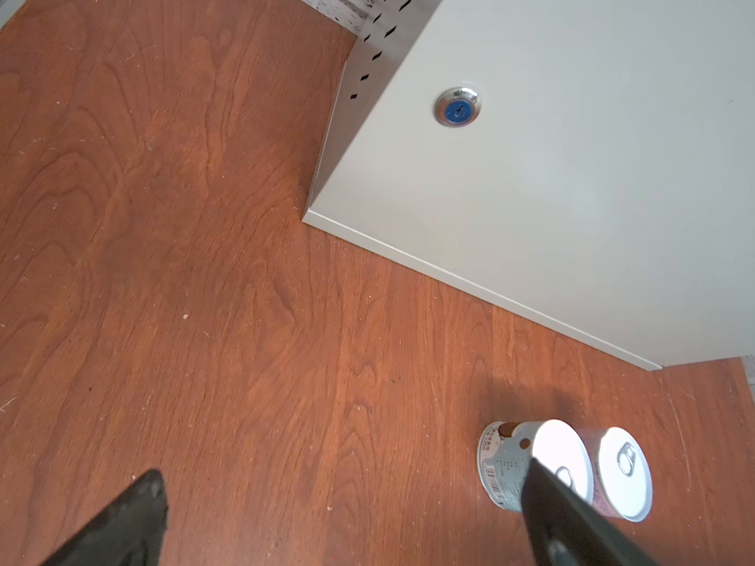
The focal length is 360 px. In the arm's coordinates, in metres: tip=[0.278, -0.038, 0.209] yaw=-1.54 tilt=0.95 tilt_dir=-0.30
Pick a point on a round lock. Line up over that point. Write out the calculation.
Round lock: pixel (457, 108)
Going straight down, the gripper lands at: (225, 463)
Gap right in the picture ~ 0.087 m
Gap up in the picture ~ 0.182 m
Picture right, in the arm's axes = (cos(yaw), sin(yaw)) = (cos(-1.54), sin(-1.54)) = (0.031, -1.000)
Picture up, in the arm's axes = (-sin(yaw), cos(yaw)) = (1.000, 0.031)
Move = gap right * picture right + gap up * picture up = 0.087 * (0.031, -1.000) + 0.182 * (1.000, 0.031) = (0.185, -0.081) m
Goal = tip + move = (0.278, -0.038) + (0.185, -0.081) = (0.463, -0.119) m
Distance to move = sqrt(0.185**2 + (-0.081)**2) = 0.202 m
Already lined up (within 0.02 m)? 0.202 >= 0.02, so no
